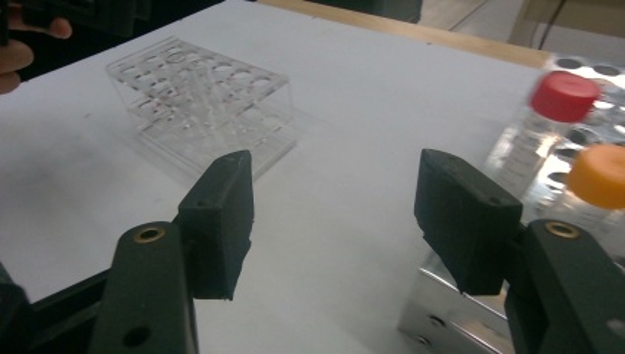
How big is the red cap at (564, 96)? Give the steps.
Real size ≈ 1.9 cm
Edge pixels: (556, 119), (574, 74)
Size in the image = √((574 − 556)² + (119 − 74)²) = 48 px
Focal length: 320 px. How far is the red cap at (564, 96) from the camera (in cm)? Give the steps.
Depth = focal length × real size / size in the image = 320 × 1.9 / 48 = 12.7 cm
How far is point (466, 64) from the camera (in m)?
0.398
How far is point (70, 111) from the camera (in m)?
0.375
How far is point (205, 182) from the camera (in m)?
0.084
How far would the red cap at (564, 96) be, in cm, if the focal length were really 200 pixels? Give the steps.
Depth = focal length × real size / size in the image = 200 × 1.9 / 48 = 7.9 cm
